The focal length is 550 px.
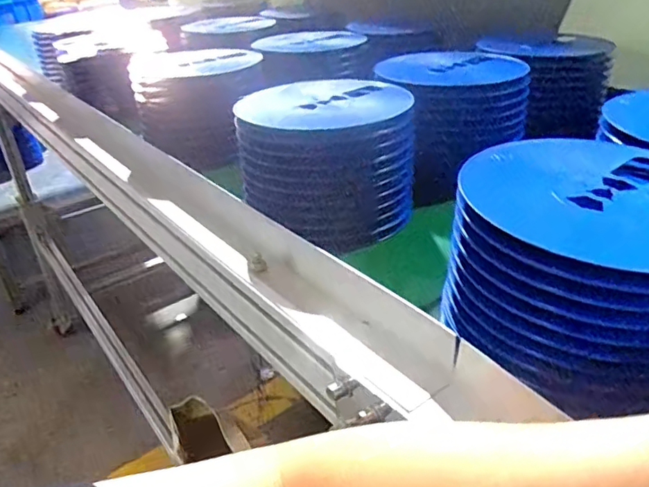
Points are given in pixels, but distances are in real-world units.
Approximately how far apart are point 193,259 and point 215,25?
0.667m

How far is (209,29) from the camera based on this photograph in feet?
3.397

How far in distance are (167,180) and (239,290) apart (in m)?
0.201

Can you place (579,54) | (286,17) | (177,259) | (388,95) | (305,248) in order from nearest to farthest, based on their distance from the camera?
1. (305,248)
2. (388,95)
3. (177,259)
4. (579,54)
5. (286,17)

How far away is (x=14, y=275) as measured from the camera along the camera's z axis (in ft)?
7.785

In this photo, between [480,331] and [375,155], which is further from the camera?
[375,155]

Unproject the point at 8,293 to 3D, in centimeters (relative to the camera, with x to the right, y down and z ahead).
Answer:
(-138.1, 22.0, 240.6)

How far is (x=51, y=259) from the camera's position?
6.308ft

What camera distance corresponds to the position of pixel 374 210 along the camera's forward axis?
0.517 meters

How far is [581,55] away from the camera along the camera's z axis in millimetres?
693

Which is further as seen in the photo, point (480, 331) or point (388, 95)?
point (388, 95)

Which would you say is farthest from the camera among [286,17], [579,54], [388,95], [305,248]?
[286,17]

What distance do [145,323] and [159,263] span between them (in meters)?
0.261

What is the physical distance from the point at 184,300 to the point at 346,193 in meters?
1.835

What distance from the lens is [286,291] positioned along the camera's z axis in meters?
0.480

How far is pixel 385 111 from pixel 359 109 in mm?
25

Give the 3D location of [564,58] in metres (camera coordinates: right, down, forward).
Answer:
(0.297, -0.229, 0.681)

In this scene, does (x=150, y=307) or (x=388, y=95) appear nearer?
(x=388, y=95)

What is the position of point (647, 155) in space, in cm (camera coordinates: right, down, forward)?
(22.8, -6.3, 38.9)

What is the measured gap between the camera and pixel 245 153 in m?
0.532

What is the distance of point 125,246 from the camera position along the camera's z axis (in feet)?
7.405

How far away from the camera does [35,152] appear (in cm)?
235.4

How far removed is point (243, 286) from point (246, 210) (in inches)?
3.26
